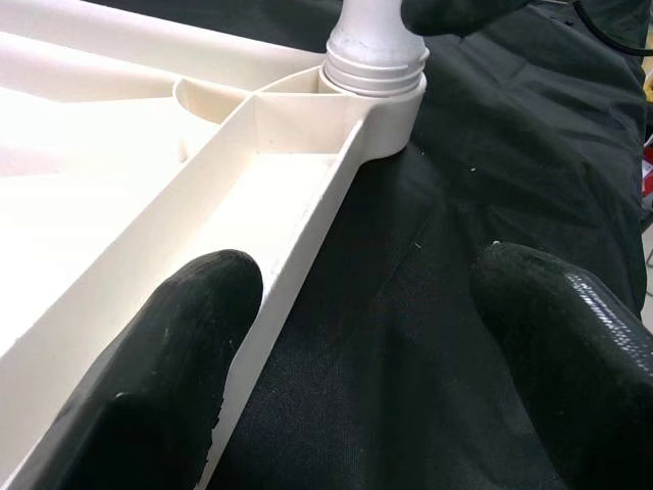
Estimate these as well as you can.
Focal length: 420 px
Is point [370, 99] nearer than 10 cm to the camera or not?
No.
Give me the direct distance from point [313, 103] to point [199, 421]. Answer in cm. Just the number.
17.3
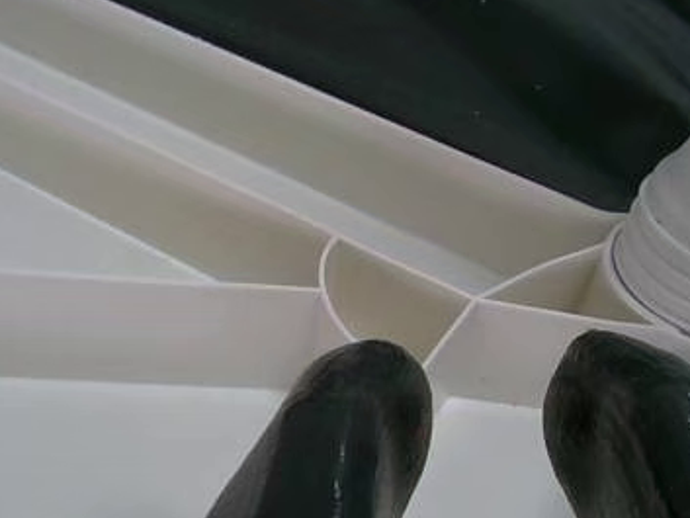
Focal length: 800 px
Is point [90, 376] nearer than 7 cm to the camera or not?
No.
Give me the direct distance from point [45, 368] to point [563, 485]. Answer in cm. Just the number.
11.8
